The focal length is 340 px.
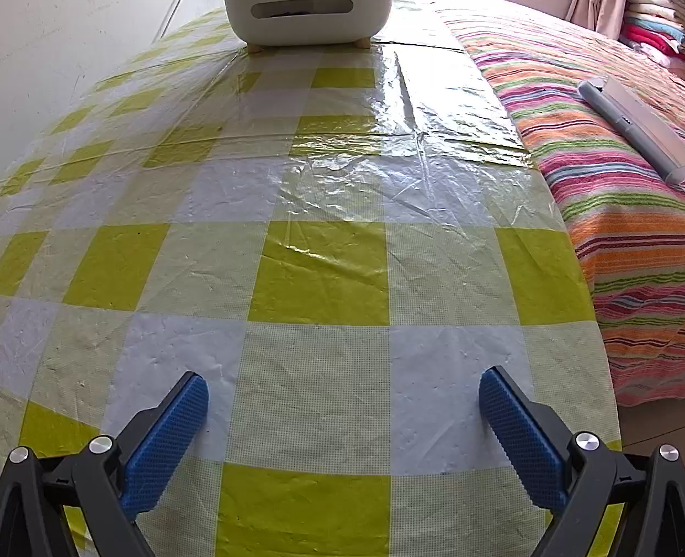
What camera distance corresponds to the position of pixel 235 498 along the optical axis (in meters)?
0.091

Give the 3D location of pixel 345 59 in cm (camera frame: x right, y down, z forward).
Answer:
(0.3, -23.0, 30.6)

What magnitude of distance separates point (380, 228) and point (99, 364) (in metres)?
0.145

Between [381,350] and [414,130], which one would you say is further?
[414,130]

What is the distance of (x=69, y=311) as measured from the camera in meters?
0.133

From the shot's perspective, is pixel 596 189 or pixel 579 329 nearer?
pixel 579 329

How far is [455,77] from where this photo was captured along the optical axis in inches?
11.01

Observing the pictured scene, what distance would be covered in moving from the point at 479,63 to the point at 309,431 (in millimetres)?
460

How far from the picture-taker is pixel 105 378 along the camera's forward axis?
0.114 m

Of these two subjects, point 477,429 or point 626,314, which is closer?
point 477,429

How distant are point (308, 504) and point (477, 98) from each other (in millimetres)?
310

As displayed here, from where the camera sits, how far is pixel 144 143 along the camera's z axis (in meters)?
0.221

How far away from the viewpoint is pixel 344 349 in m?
0.124

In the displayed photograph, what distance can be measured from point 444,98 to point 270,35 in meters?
0.221

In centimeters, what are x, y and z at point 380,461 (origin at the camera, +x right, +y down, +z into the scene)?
(1.2, 6.0, 9.9)

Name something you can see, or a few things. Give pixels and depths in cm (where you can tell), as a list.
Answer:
- yellow-and-white checked plastic cloth [316, 277]: 14.3 cm
- white bin [307, 3]: 27.7 cm
- striped blanket [646, 232]
- handle [636, 127]

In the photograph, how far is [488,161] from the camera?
0.193 m

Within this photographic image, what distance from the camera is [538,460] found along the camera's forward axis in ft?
0.218
